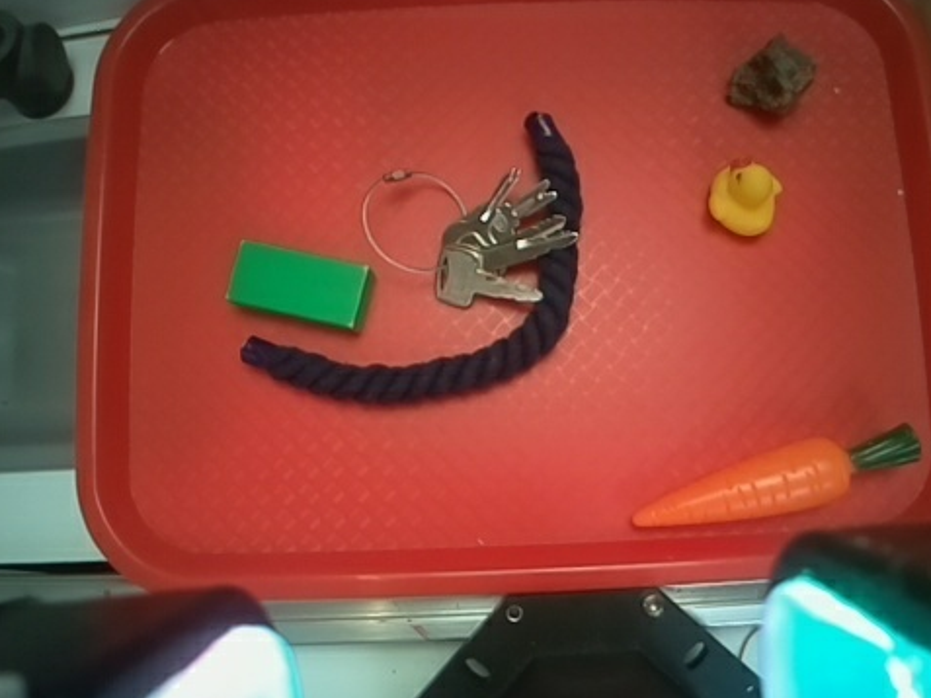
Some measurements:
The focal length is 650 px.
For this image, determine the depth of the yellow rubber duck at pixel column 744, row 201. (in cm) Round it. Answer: roughly 29 centimetres
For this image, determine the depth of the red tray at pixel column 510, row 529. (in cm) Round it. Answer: roughly 29 centimetres
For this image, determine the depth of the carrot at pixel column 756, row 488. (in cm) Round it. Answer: roughly 28 centimetres
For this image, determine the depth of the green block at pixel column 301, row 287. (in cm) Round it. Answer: roughly 29 centimetres
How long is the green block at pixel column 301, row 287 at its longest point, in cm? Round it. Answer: roughly 6 centimetres
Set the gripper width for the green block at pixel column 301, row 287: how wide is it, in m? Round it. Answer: roughly 0.03 metres
